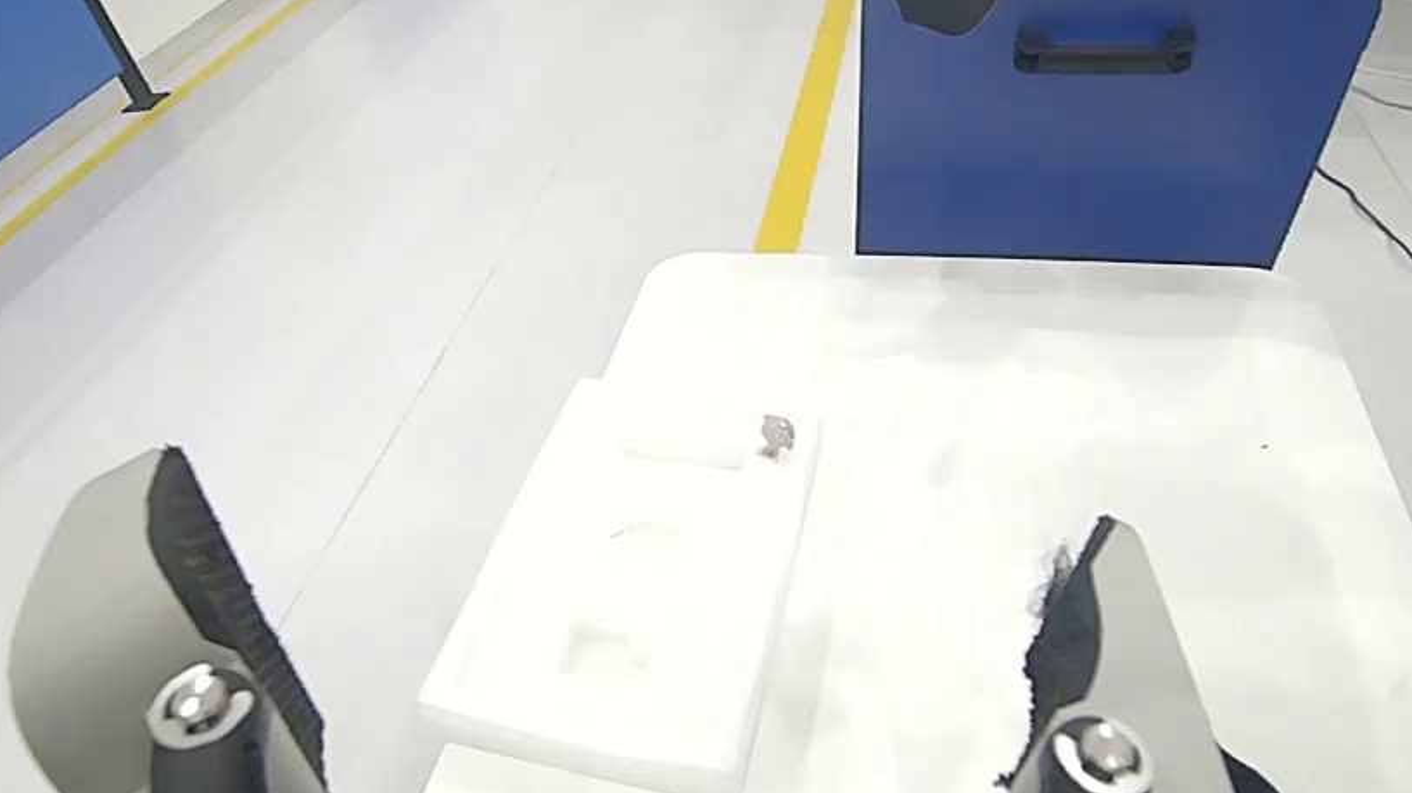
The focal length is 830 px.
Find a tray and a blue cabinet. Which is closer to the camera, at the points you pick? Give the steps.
Tray: pixel (642, 697), depth: about 48.9 cm
Blue cabinet: pixel (1105, 125), depth: about 72.2 cm
Compare the depths: 48.9 < 72.2
Closer: tray
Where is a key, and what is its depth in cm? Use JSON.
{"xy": [773, 434], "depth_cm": 61.6}
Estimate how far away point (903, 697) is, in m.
0.502
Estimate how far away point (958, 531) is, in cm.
58.0
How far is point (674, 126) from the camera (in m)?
2.298
